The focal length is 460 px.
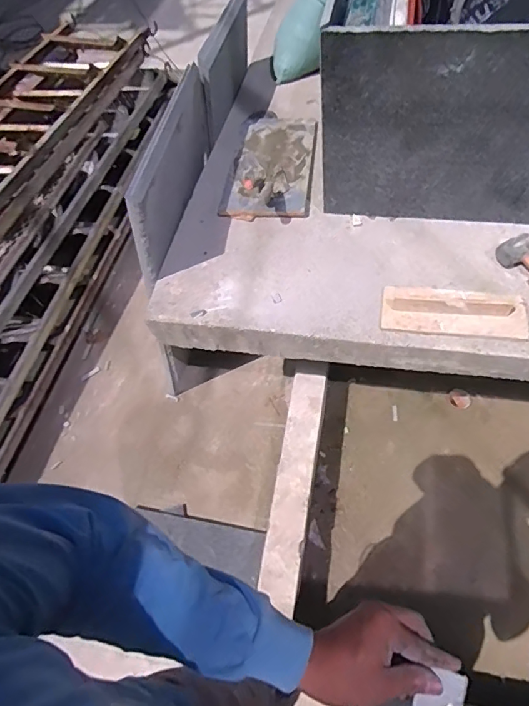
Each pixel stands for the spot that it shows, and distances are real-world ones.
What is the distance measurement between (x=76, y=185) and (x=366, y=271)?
168.6 centimetres

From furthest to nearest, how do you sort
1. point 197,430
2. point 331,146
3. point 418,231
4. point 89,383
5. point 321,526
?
point 89,383
point 197,430
point 321,526
point 418,231
point 331,146

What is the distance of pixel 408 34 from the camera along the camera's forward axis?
894mm

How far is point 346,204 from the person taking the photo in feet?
4.256

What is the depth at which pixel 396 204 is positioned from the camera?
1.261m

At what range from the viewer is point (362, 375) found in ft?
6.252

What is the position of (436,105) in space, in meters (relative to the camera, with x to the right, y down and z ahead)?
(0.396, -0.571, 1.000)

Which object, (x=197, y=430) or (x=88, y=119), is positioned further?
(x=88, y=119)

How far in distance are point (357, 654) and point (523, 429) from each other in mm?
1563

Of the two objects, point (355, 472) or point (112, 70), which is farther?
point (112, 70)

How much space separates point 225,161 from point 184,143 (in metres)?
0.245

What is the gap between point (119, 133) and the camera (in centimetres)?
251.4

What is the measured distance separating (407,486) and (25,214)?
189.1 cm

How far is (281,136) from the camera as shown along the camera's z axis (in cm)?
155.4

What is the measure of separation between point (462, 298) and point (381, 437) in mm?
825

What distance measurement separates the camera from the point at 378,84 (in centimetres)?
98.6

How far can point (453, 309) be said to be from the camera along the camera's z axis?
3.552 feet

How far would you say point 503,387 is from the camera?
70.79 inches

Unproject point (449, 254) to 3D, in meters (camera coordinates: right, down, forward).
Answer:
(0.507, -0.271, 1.218)

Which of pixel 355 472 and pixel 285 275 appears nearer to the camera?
pixel 285 275

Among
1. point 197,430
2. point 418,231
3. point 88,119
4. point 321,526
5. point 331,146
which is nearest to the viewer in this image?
point 331,146

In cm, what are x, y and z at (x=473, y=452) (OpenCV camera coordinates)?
(77.1, 36.0, 168.4)

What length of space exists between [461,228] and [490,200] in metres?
0.103
